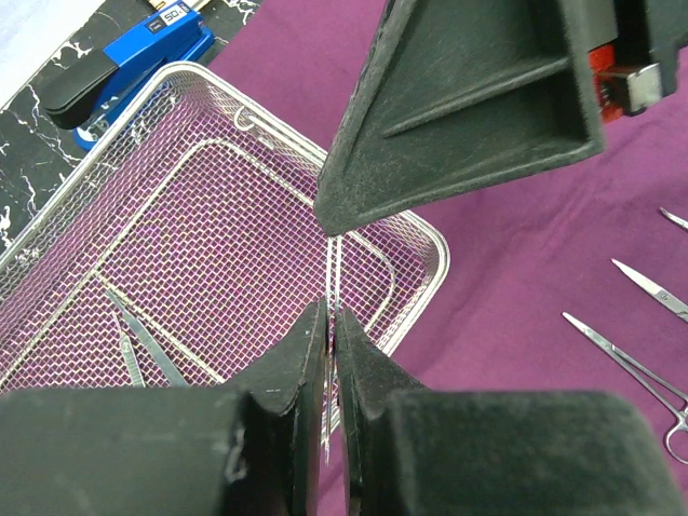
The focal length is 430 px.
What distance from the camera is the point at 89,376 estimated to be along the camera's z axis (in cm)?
33.0

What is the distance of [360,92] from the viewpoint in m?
0.118

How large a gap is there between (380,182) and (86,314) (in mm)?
313

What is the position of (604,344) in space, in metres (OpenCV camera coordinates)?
(0.201, 0.067, 0.327)

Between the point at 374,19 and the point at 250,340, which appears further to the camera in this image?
the point at 374,19

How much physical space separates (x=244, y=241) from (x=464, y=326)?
188 mm

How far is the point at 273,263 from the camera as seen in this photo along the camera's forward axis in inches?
13.59

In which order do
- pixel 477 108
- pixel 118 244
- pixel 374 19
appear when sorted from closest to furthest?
pixel 477 108
pixel 118 244
pixel 374 19

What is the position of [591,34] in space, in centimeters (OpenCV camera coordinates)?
(5.8, -5.3, 10.0)

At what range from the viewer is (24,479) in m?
0.029

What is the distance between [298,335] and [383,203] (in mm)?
48

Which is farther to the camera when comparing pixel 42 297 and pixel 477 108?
pixel 42 297

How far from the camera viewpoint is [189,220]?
1.146 feet

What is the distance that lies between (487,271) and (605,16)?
0.832ft

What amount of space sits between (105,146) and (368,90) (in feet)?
0.832

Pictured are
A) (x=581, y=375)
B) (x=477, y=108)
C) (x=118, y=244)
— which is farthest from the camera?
(x=118, y=244)

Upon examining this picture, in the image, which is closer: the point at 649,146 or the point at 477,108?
the point at 477,108

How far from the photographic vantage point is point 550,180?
347 mm

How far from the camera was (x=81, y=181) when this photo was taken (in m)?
0.301

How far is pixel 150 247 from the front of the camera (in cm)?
34.7

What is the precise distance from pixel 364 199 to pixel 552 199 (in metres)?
0.270

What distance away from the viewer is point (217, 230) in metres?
0.350

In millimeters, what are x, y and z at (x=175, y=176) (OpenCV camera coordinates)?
(-144, -70, 359)
